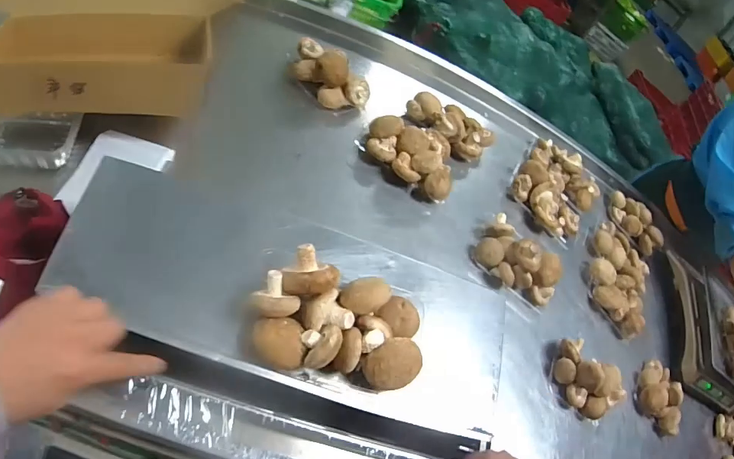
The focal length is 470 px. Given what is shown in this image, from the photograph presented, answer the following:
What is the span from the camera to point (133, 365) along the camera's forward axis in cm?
28.7

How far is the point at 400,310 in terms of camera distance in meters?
0.45

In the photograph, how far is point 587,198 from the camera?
3.146 ft

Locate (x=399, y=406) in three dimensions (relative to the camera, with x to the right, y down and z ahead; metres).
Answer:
(0.039, 0.175, 0.454)

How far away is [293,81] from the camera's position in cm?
79.7

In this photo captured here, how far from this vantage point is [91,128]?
59.6cm

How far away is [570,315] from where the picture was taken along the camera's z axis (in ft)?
2.70

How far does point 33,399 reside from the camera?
0.23m

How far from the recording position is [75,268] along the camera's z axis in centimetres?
37.0

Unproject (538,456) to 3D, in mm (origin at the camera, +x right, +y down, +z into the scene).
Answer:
(294, 333, 652)

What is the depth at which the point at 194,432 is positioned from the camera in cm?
34.9
